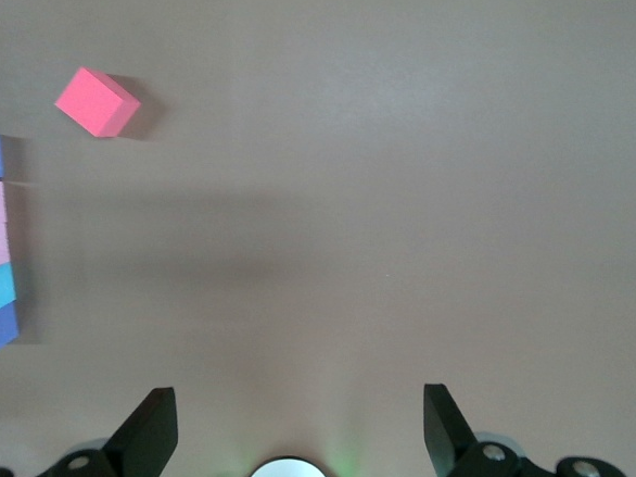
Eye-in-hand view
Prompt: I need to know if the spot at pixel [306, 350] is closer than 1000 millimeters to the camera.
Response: yes

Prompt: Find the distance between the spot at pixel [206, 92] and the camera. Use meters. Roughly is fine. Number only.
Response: 0.58

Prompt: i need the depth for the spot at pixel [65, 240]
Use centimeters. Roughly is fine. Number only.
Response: 63

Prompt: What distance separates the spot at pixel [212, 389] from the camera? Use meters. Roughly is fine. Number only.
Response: 0.69

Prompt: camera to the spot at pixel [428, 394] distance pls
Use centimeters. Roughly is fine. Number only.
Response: 15

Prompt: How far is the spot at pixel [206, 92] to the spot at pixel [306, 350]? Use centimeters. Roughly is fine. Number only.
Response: 42

